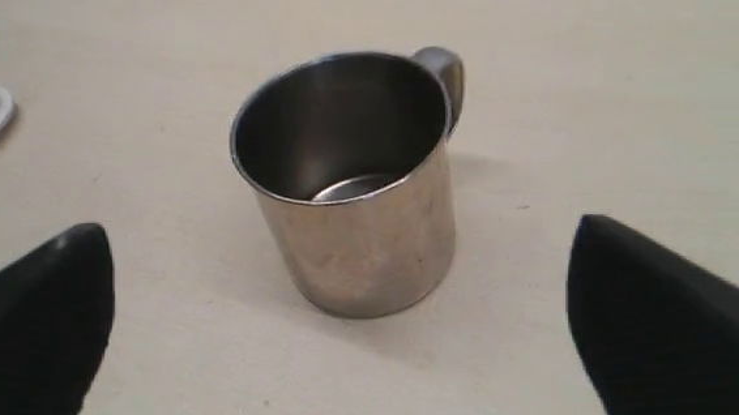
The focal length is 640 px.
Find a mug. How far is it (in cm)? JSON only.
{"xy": [340, 138], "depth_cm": 29.5}
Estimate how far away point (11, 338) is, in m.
0.086
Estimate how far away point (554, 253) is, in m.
0.273
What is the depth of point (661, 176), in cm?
29.2
